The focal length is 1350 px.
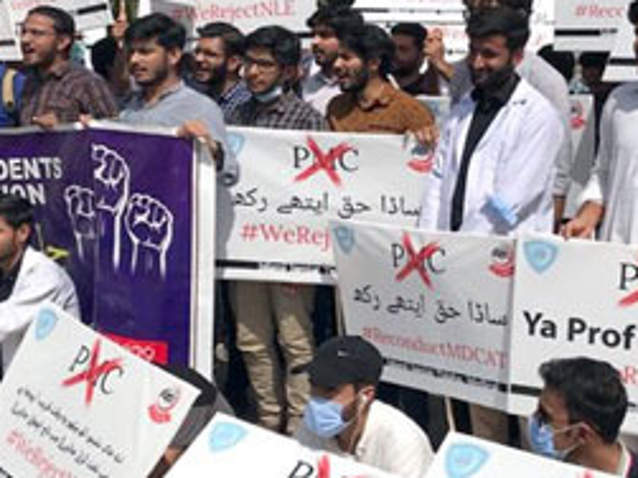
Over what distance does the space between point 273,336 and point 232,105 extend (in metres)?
1.22

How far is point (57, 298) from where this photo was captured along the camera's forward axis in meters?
6.01

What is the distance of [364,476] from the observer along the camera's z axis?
4.18 m

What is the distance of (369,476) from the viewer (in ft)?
13.7

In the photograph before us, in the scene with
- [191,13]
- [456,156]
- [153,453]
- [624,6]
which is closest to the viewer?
[153,453]

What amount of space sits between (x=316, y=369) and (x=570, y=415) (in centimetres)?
90

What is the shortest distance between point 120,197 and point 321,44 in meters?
1.18

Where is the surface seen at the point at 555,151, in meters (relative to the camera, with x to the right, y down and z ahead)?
(0.96, -0.36, 5.47)

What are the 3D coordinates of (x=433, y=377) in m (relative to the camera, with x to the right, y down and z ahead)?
(0.46, 0.55, 5.36)

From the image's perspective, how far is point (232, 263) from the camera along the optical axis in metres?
6.33

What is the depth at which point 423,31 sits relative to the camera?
7.13 m

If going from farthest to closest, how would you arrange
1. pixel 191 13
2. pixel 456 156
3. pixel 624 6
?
pixel 191 13
pixel 624 6
pixel 456 156

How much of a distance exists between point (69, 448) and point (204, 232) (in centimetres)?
149

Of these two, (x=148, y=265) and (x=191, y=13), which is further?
(x=191, y=13)

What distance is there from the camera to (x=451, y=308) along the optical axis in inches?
207

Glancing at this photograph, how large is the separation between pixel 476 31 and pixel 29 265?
2.21 metres

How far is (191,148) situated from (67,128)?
2.45 feet

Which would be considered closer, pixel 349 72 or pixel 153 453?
pixel 153 453

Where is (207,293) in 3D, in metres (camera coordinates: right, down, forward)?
(-0.49, 0.25, 6.08)

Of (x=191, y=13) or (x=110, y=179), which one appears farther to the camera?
(x=191, y=13)

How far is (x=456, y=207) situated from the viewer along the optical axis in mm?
5490

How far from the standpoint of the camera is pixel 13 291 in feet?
19.6

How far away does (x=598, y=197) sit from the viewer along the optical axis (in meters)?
5.18
